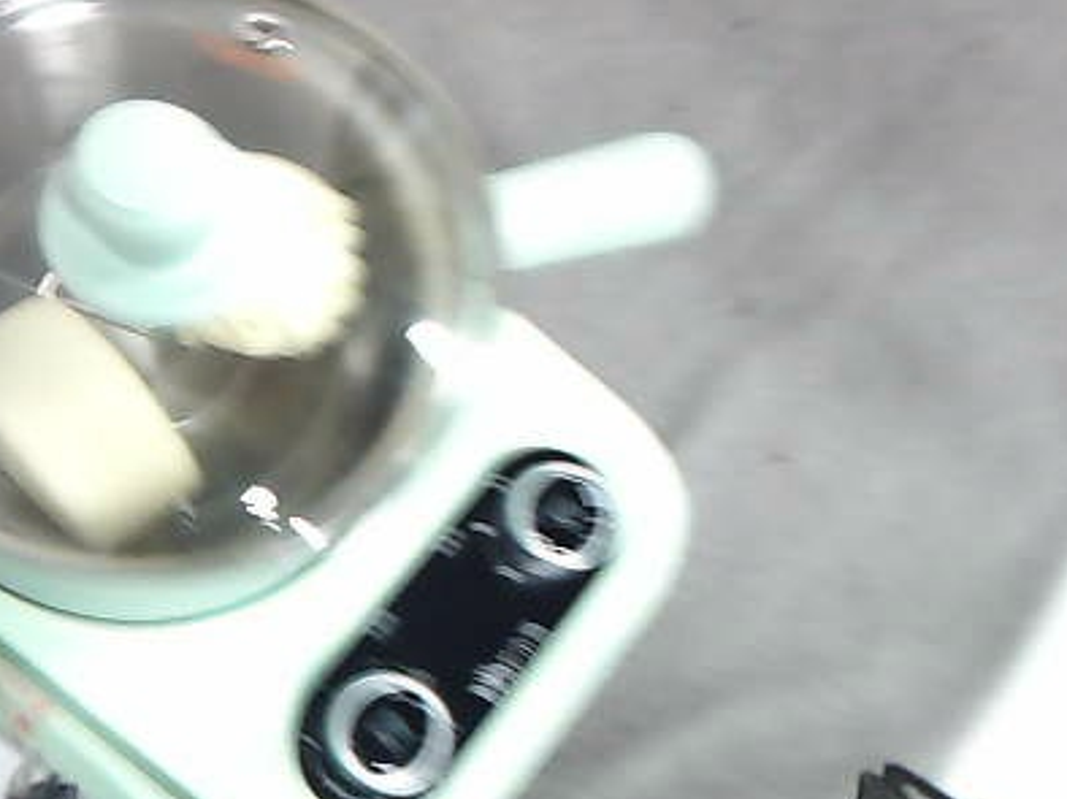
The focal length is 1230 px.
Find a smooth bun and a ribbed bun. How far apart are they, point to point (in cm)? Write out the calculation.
Smooth bun: pixel (77, 421), depth ≈ 29.0 cm
Ribbed bun: pixel (296, 269), depth ≈ 31.8 cm
Offset across the image ≈ 6.3 cm
Depth offset = 31.8 − 29.0 = 2.8 cm
Straight-line distance = √(offset across the image² + depth offset²) = √(6.3² + 2.8²) = 6.9 cm
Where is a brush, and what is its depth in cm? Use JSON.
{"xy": [131, 272], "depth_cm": 26.1}
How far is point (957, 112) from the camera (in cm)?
53.5
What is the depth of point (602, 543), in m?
0.379
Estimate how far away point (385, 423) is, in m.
0.298
